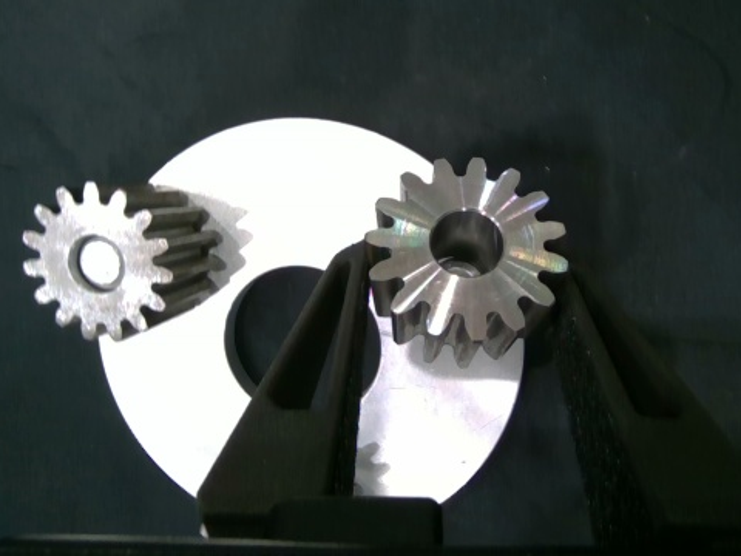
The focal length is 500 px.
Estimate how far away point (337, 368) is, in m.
0.083
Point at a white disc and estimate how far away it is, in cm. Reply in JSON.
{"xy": [429, 440], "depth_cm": 15.3}
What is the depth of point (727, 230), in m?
0.149
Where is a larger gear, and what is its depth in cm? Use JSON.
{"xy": [463, 244], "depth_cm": 11.6}
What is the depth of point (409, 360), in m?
0.149
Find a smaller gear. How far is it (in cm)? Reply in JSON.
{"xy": [94, 264], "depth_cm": 13.0}
